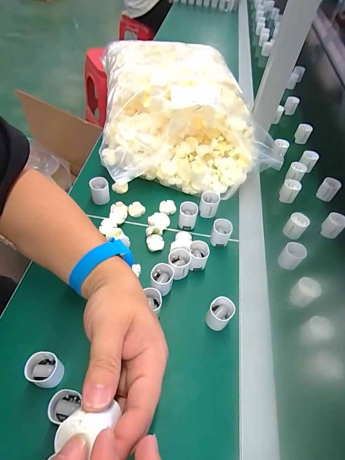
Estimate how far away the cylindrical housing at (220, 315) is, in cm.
35.4
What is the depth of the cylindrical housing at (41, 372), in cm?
30.0
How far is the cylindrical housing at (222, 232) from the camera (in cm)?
42.9
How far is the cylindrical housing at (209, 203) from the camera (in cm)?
46.8
